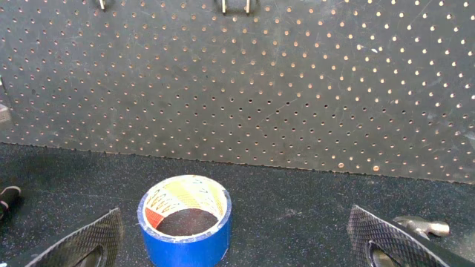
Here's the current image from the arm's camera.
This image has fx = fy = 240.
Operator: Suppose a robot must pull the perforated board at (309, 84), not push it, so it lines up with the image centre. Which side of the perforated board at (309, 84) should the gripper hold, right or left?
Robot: Left
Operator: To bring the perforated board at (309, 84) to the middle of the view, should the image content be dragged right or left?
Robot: Left
